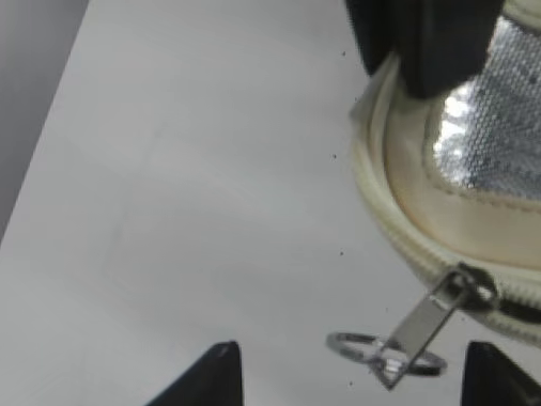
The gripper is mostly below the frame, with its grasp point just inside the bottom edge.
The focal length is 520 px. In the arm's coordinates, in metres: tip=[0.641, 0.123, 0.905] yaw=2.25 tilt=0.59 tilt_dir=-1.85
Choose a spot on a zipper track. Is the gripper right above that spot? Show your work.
Zipper track: at (431, 259)
Spot straight below the gripper: (446, 345)
Error right in the image ~ 0.021 m, after correcting for the viewing angle (in raw pixels, the point is left of the landing spot)
Error up in the image ~ 0.029 m
Image right, in the arm's axes = (cos(yaw), sin(yaw)) = (cos(2.25), sin(2.25)) = (-0.628, 0.778)
Image up, in the arm's axes = (-sin(yaw), cos(yaw)) = (-0.778, -0.628)
Move = error right * image right + error up * image up = 0.021 * (-0.628, 0.778) + 0.029 * (-0.778, -0.628) = (-0.036, -0.002) m
Goal = tip + move = (0.641, 0.123) + (-0.036, -0.002) = (0.605, 0.121) m
Length of the move = sqrt((-0.036)**2 + (-0.002)**2) = 0.036 m
Lined up (within 0.02 m)? 0.036 >= 0.02, so no
